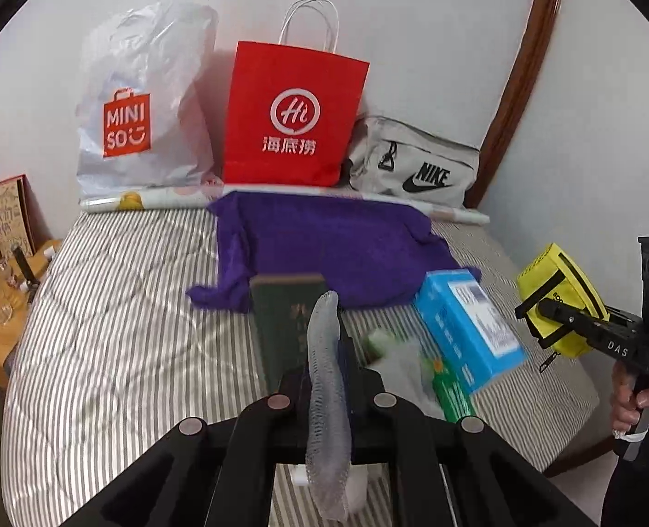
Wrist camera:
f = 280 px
<question>Tell me the distance from the viewpoint to the striped mattress @ (x=117, y=304). (in mm) Digits only.</question>
<answer>265</answer>
<question>How far off is the white Miniso bag @ (x=145, y=106) from whoever took this picture, in mm? Digits only.</question>
<answer>298</answer>
<question>I want to know how far the purple towel @ (x=333, y=249) is from the striped mattress @ (x=117, y=304). (in mm) Digits only.</question>
<answer>309</answer>
